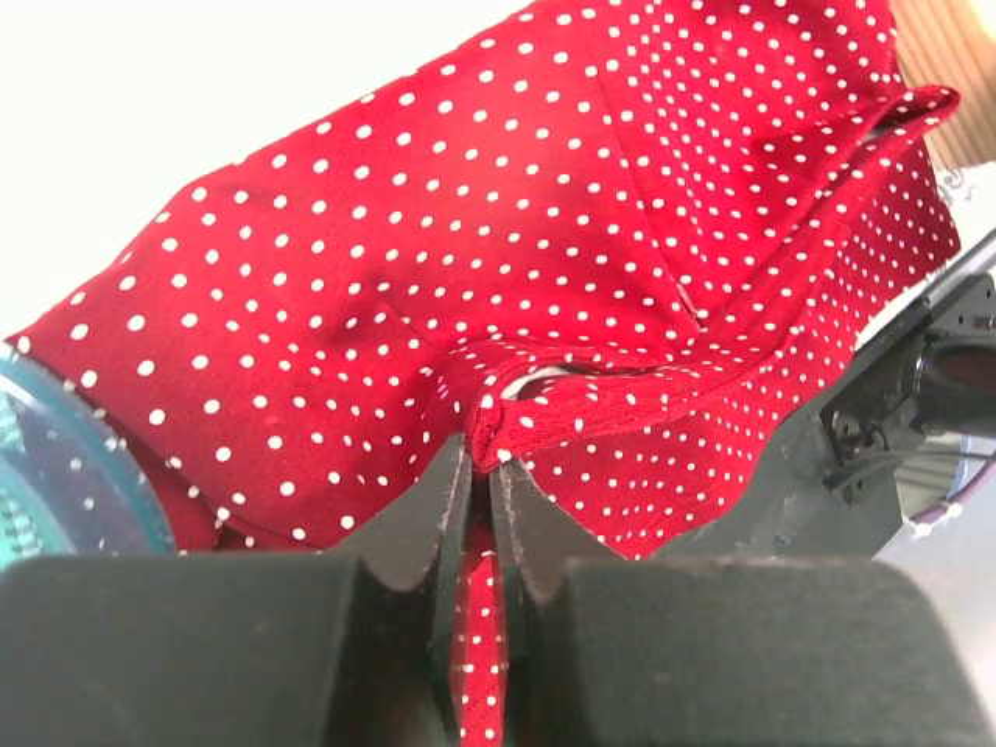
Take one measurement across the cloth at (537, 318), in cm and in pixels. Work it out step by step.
Actual span: about 22.0 cm
Edges: (410, 75), (656, 547)
Span in the image = sqrt((656 - 410)^2 + (547 - 75)^2) = 532 px
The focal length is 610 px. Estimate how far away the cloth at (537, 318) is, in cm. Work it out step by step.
Depth = focal length * actual span / span in the image = 610 * 22.0 / 532 = 25.2 cm
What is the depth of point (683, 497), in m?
0.28
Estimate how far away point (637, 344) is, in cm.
24.9
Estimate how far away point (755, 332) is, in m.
0.25
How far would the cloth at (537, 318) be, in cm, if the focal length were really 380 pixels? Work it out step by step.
Depth = focal length * actual span / span in the image = 380 * 22.0 / 532 = 15.7 cm
